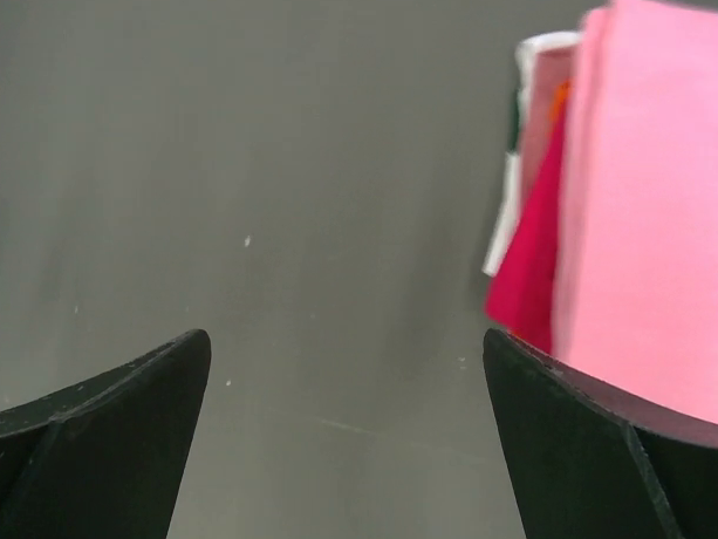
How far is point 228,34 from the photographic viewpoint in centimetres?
39.2

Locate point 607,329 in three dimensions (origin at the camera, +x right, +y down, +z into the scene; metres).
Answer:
(0.109, 0.027, 0.200)

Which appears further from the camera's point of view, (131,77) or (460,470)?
(131,77)

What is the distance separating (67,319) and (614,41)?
42.2cm

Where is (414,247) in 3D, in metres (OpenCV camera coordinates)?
(0.039, -0.015, 0.328)

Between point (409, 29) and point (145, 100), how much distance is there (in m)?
0.231

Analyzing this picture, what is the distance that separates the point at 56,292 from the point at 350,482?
0.285 metres

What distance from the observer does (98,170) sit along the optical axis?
392 millimetres

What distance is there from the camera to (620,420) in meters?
0.078

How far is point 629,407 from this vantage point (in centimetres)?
8.6

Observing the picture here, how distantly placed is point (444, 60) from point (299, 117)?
120 millimetres

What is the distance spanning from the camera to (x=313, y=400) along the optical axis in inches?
12.66

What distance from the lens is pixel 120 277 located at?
0.369 m

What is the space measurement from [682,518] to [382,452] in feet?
0.860

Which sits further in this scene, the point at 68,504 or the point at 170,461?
the point at 170,461

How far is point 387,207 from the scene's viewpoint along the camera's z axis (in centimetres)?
33.7

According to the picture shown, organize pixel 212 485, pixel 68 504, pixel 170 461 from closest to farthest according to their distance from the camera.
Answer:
pixel 68 504 < pixel 170 461 < pixel 212 485

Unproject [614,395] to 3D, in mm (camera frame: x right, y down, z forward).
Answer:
(52, 26, 93)

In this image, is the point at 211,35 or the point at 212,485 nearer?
the point at 212,485

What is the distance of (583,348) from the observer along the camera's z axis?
0.200 meters

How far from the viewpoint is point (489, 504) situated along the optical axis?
0.288 meters

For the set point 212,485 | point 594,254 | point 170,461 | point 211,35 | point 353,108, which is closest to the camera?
point 170,461

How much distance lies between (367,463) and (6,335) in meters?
0.319
